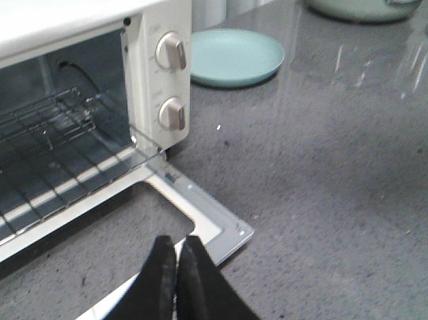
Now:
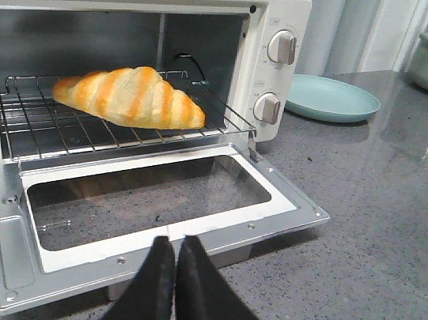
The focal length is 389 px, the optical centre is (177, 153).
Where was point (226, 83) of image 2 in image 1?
[120, 97]
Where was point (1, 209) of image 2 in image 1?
out of view
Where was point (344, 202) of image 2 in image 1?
[266, 190]
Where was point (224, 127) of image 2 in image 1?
[133, 143]
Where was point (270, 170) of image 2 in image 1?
[189, 187]
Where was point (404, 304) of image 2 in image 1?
[335, 301]
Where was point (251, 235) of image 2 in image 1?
hidden
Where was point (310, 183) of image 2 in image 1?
[231, 176]
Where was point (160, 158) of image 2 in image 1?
[70, 209]
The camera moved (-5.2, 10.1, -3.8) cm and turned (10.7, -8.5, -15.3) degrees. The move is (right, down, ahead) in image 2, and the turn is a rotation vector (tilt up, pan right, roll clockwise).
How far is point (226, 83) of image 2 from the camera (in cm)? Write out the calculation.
Same point in image 1: (120, 97)
Lens distortion: small
With the camera's turn undone = (120, 97) rotated by (-10.7, 8.5, 15.3) degrees = (185, 164)
Parallax in y = 164 - 83 = 81 px
Pixels from centre = 164 - 153 = 11 px
Depth = (focal length * move down - pixels from centre * move ahead) / parallax = (389 * 10.1 - 11 * (-3.8)) / 81 = (3928.9 - (-41.8)) / 81 = 3970.7 / 81 = 49.0 cm
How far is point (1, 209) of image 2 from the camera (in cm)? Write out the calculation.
Same point in image 1: out of view, so can't triangulate
Depth by eye: about 32.3 cm
